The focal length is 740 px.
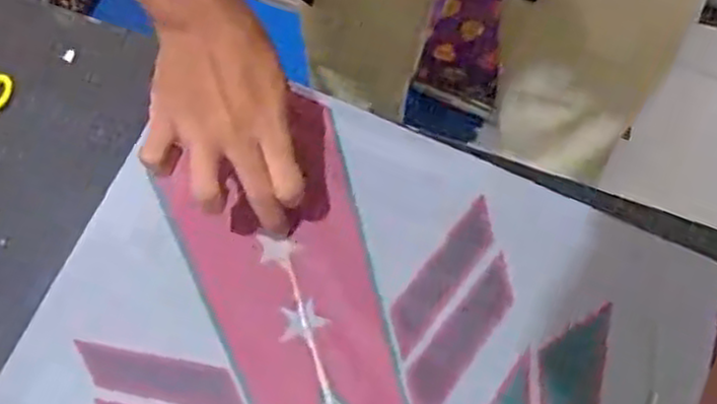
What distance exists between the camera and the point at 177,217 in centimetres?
52.9

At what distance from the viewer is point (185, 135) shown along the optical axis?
0.454 meters

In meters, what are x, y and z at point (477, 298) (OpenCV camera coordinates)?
(0.077, 0.063, 0.505)

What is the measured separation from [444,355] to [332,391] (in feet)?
0.248

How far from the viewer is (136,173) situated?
53.2 cm

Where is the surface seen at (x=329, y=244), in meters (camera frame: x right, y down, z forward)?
(-0.021, 0.029, 0.522)

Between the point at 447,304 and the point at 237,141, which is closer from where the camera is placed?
the point at 237,141

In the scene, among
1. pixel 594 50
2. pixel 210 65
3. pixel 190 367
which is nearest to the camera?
pixel 210 65

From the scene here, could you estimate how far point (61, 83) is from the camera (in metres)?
0.574

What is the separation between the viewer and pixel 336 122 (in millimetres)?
543

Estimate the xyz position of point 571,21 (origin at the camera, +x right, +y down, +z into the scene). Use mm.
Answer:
(174, -149, 614)

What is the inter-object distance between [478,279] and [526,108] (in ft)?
0.883

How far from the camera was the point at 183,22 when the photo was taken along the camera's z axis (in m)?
0.447

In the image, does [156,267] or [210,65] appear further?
[156,267]

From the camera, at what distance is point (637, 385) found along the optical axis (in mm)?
482

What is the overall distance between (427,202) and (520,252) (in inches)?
2.79

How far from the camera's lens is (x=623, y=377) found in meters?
0.486

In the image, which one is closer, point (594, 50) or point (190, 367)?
point (190, 367)

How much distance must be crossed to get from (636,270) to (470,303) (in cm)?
10.8

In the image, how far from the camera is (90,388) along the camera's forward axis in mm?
483

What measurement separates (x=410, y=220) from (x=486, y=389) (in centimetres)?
12.0

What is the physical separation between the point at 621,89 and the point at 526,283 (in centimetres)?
22.2

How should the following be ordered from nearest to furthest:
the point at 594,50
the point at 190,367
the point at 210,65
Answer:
the point at 210,65 → the point at 190,367 → the point at 594,50
